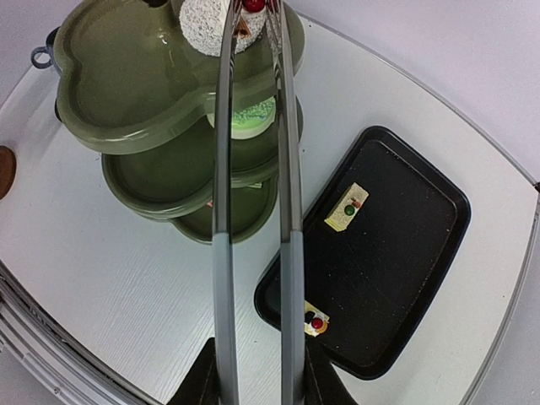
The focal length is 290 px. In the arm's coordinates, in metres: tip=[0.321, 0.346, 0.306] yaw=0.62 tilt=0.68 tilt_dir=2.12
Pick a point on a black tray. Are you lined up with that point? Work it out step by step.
Black tray: at (375, 273)
Spot straight below the gripper: (251, 287)
Gap right in the picture ≈ 0.187 m
Gap up in the picture ≈ 0.010 m
Picture right, in the arm's axes = (cos(yaw), sin(yaw)) = (cos(0.62), sin(0.62)) = (0.814, 0.581)
Picture up, in the arm's axes = (-sin(yaw), cos(yaw)) = (-0.581, 0.814)
Move = gap right × picture right + gap up × picture up = 0.187 × (0.814, 0.581) + 0.010 × (-0.581, 0.814) = (0.146, 0.117) m
New position = tip + move = (0.321, 0.346) + (0.146, 0.117) = (0.467, 0.463) m
Length of the move = √(0.146² + 0.117²) = 0.187 m
Lined up (within 0.02 m)? 0.187 ≥ 0.02, so no
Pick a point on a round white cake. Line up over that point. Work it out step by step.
Round white cake: at (201, 16)
Spot straight below the gripper: (251, 287)
Gap right in the picture ≈ -0.036 m
Gap up in the picture ≈ 0.189 m
Picture right, in the arm's axes = (cos(yaw), sin(yaw)) = (cos(0.62), sin(0.62)) = (0.814, 0.581)
Picture up, in the arm's axes = (-sin(yaw), cos(yaw)) = (-0.581, 0.814)
Move = gap right × picture right + gap up × picture up = -0.036 × (0.814, 0.581) + 0.189 × (-0.581, 0.814) = (-0.139, 0.133) m
New position = tip + move = (0.321, 0.346) + (-0.139, 0.133) = (0.182, 0.479) m
Length of the move = √((-0.139)² + 0.133²) = 0.192 m
Lined up before moving (within 0.02 m)? 0.192 ≥ 0.02, so no
